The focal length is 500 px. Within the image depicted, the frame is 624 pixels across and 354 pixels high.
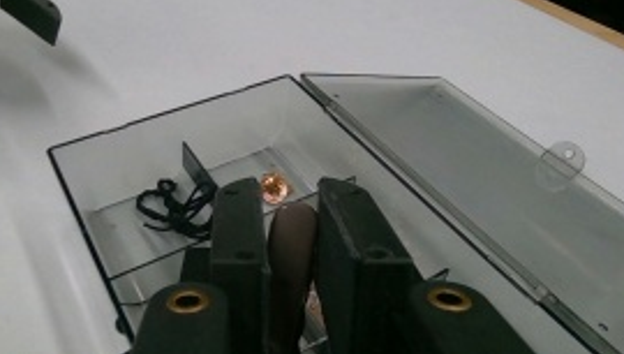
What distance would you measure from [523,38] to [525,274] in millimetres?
275

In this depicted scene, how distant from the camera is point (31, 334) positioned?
0.603ft

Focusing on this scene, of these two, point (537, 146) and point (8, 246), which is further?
point (537, 146)

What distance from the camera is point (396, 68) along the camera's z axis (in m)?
0.356

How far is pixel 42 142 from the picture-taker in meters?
0.262

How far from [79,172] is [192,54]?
6.18 inches

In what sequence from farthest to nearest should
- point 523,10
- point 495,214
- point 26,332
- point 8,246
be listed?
point 523,10, point 495,214, point 8,246, point 26,332

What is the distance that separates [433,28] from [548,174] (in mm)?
161

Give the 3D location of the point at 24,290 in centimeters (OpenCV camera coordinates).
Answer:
(-12.1, 4.8, 19.7)

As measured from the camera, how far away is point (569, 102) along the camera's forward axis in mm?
346

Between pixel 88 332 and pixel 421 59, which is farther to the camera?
pixel 421 59

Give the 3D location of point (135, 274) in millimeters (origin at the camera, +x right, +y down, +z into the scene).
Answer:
(-68, 37, 184)

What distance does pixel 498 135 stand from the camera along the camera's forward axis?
31.3cm

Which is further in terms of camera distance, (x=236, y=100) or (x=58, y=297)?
(x=236, y=100)

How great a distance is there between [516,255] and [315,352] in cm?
11.7

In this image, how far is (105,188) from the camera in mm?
226

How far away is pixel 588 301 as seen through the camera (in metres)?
0.234

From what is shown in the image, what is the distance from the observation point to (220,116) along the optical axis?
0.789ft

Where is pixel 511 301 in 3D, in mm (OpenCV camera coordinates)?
(68, 43, 183)

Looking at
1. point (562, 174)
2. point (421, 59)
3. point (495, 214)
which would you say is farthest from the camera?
point (421, 59)

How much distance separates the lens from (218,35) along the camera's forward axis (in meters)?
0.362

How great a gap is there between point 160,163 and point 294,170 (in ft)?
0.230

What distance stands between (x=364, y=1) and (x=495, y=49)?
11.1 cm
